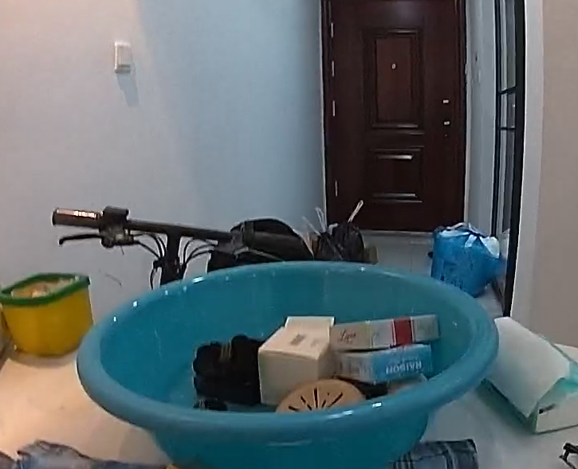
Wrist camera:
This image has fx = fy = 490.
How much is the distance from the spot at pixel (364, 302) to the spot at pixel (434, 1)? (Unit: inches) It comes to 156.0 inches.
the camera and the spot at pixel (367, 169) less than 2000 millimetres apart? No
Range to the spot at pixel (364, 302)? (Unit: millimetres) Roughly 522 millimetres from the viewpoint.
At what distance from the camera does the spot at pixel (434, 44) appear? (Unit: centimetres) It's about 380.1 centimetres away.
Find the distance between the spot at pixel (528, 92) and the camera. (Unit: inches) The depth is 60.6 inches.
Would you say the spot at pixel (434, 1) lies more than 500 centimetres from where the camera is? No
